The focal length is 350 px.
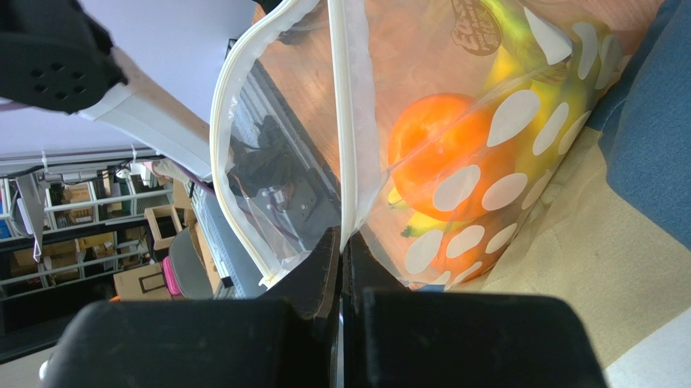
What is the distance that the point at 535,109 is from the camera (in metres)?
0.177

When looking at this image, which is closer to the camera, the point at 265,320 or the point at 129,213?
the point at 265,320

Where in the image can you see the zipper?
(339,121)

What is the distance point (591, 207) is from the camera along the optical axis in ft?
0.553

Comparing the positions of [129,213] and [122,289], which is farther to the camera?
[129,213]

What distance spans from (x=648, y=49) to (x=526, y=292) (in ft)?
0.488

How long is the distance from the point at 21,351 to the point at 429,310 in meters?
4.579

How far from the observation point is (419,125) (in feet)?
0.587

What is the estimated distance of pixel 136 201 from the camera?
395.0 centimetres

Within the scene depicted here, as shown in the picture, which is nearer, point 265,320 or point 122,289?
point 265,320

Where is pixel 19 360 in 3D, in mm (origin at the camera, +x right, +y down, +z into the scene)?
(-2935, 1533, 3160)

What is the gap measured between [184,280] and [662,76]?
1.690 m

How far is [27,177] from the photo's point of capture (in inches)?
28.04

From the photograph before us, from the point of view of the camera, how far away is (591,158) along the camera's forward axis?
196 millimetres

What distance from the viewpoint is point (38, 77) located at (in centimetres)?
25.4

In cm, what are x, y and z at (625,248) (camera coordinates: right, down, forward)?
(12.1, 2.4, 14.7)

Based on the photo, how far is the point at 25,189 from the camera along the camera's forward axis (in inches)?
28.53

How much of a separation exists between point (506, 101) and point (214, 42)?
671mm
